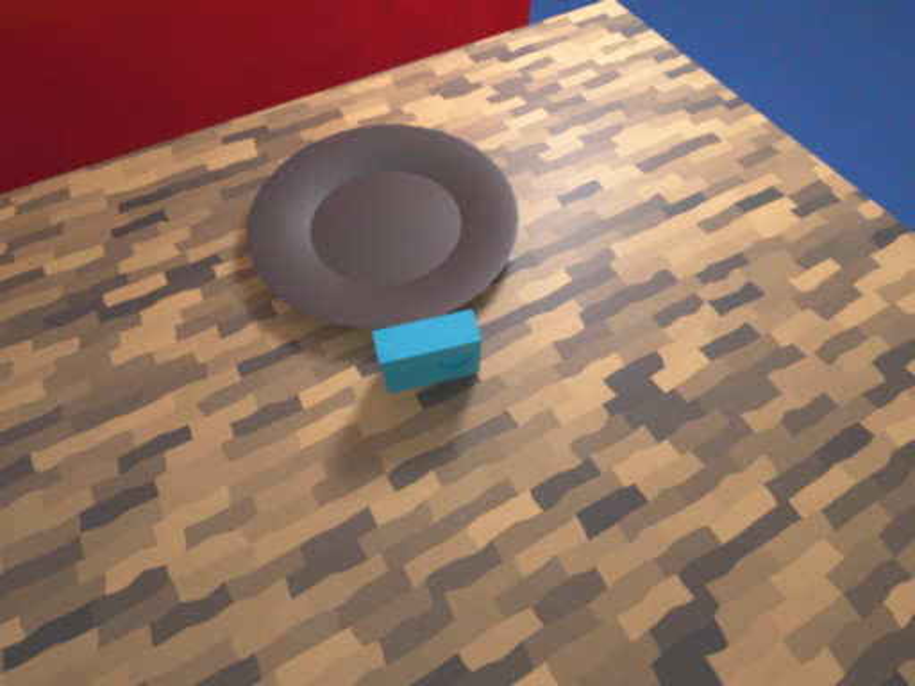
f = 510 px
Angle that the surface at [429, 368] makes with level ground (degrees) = 90
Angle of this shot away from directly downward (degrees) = 29
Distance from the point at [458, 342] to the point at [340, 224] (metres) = 0.17
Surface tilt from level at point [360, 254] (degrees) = 0
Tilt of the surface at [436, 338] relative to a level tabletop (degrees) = 0
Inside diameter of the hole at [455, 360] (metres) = 0.02
